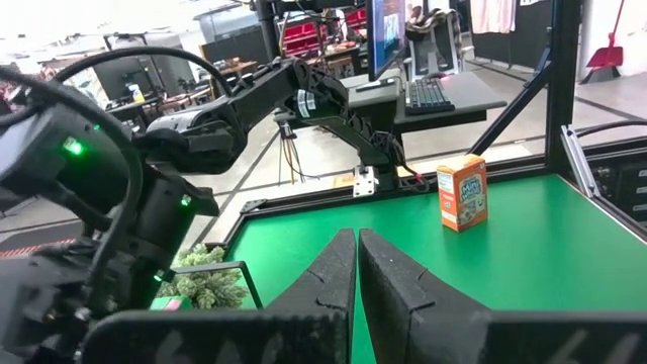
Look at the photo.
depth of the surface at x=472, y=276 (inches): 19.5
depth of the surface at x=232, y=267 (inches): 13.9
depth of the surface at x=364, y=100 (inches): 43.5
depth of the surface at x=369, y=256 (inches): 3.4
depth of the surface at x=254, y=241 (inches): 29.0
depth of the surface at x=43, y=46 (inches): 183.4
